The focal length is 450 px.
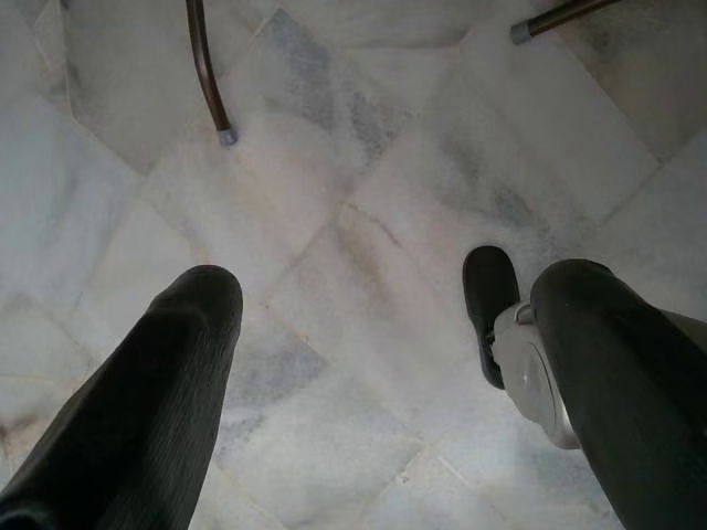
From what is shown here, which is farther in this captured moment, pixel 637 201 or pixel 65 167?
pixel 65 167

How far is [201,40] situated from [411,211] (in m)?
0.339

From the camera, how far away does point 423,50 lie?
605mm

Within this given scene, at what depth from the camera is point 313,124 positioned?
628 millimetres

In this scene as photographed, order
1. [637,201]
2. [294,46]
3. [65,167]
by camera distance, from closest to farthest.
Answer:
[637,201], [294,46], [65,167]

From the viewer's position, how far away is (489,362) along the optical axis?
55.9cm

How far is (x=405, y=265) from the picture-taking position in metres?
0.616

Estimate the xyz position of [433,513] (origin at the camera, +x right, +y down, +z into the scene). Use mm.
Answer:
(106, 346, 619)

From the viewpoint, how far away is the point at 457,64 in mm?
599

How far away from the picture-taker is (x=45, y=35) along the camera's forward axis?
0.683 meters

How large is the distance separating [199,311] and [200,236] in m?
0.612

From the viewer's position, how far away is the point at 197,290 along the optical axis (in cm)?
8.7

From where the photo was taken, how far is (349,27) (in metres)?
0.617

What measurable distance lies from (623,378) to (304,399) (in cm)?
61.0

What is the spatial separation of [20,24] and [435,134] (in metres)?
0.654

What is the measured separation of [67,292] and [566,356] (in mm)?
778

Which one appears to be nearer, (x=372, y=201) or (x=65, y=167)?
(x=372, y=201)

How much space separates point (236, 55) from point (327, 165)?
206mm

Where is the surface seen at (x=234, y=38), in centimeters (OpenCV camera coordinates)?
(-17.4, -32.1, 63.9)

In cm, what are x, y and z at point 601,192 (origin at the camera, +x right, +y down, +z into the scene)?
(31.6, -9.1, 58.0)

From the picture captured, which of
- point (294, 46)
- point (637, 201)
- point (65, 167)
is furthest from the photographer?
point (65, 167)

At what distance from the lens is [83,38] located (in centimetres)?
67.4
